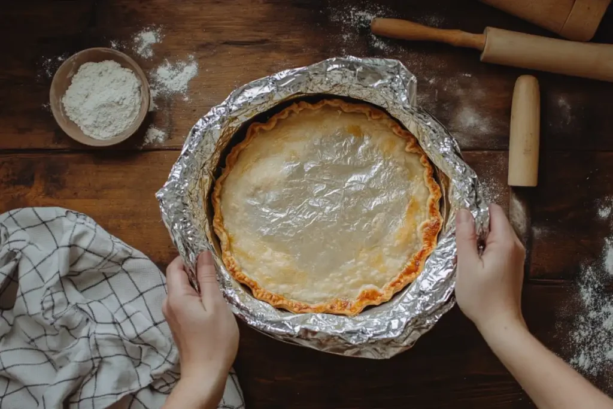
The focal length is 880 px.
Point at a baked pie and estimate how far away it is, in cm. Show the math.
Location: (326, 208)
Edge pixels: (214, 226), (440, 189)
Size in pixels = sqrt((440 - 214)^2 + (226 - 189)^2) = 229 px
True size ≈ 24.5 cm
Distance from the camera = focal length * true size / size in pixels = 880 * 24.5 / 229 = 94.1 cm
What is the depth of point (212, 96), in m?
0.978
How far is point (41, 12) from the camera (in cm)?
99.4
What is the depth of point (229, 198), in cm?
94.7
